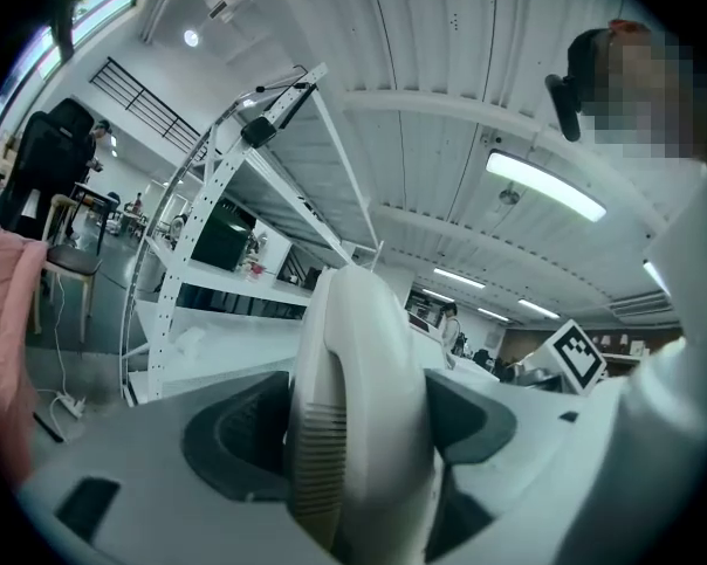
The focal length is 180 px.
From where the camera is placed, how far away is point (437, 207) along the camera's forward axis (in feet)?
7.931

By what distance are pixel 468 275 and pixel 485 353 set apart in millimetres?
3108

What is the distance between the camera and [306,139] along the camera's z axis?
0.810 m

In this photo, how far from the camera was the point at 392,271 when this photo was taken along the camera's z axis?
557.2 centimetres

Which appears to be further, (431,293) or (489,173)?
(431,293)

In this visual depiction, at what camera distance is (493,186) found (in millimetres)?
1547

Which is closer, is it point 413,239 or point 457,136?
point 457,136

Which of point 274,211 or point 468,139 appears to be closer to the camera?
point 274,211

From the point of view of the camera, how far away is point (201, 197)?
37.0cm

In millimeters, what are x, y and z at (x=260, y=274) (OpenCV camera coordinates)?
(-706, -62, 1244)

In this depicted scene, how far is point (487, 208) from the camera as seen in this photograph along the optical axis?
190.5 cm

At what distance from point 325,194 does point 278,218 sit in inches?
19.42

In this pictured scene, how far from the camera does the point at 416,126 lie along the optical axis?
1.348m

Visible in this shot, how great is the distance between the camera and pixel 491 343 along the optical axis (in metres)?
4.993

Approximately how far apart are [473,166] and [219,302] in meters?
3.540

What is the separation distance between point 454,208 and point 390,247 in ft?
8.506

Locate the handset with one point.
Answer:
(351, 415)

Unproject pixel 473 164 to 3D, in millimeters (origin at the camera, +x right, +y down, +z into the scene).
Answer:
(1267, -1251, 1438)
